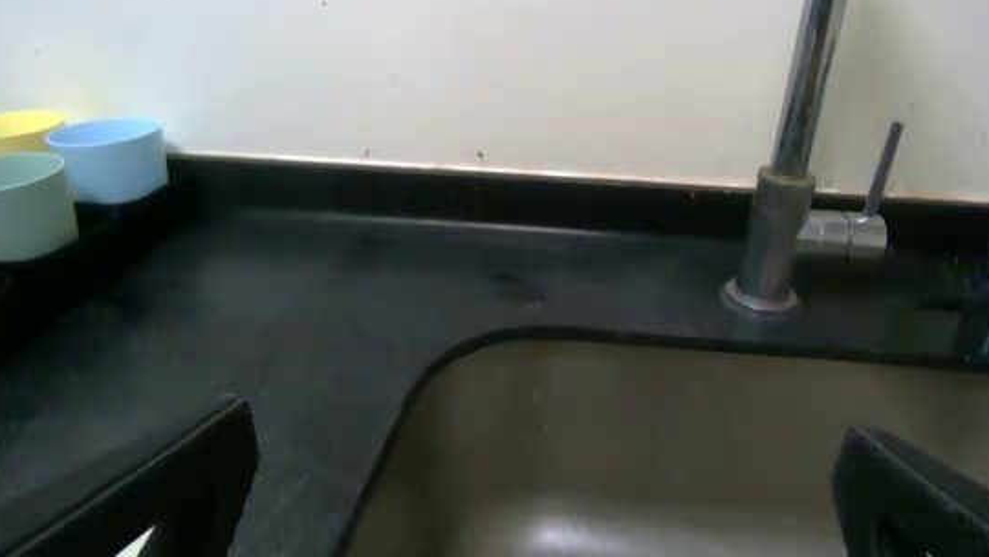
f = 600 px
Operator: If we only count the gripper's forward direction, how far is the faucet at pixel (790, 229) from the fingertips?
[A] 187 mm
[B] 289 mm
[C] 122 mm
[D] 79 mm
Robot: B
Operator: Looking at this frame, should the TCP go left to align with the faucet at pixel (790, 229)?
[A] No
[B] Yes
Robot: A
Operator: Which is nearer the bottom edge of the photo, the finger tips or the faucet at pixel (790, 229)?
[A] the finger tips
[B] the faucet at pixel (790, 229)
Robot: A
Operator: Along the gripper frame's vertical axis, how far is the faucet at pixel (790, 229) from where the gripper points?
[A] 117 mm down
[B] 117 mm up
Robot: A
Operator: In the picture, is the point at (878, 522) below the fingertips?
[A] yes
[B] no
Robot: A
